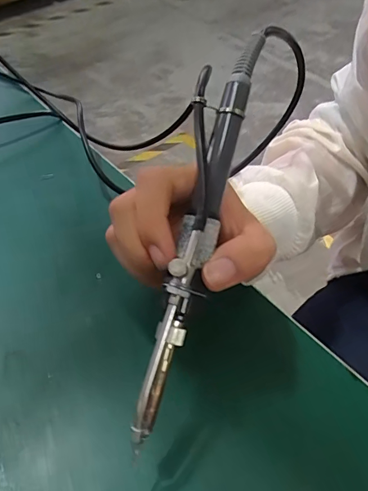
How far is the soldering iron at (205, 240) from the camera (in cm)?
19.0
